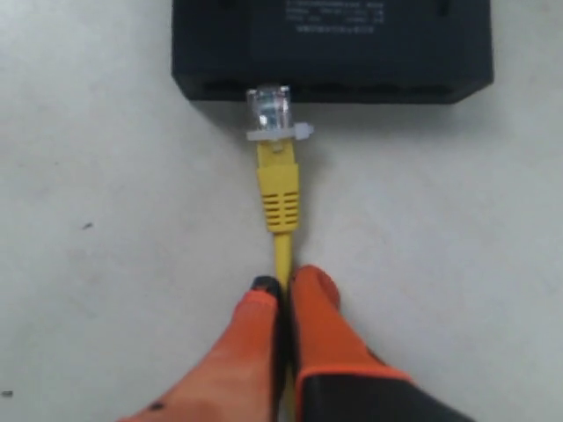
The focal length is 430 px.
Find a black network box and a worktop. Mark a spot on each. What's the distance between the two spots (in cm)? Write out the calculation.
Black network box: pixel (352, 52), depth: about 10.9 cm
Worktop: pixel (98, 220), depth: about 12.6 cm
Gap across the image: about 8.3 cm
Depth gap = 12.6 - 10.9 = 1.7 cm
Distance = sqrt(gap across the image^2 + depth gap^2) = sqrt(8.3^2 + 1.7^2) = 8.5 cm
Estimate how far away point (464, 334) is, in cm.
13.1
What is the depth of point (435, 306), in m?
0.130
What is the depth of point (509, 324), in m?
0.131
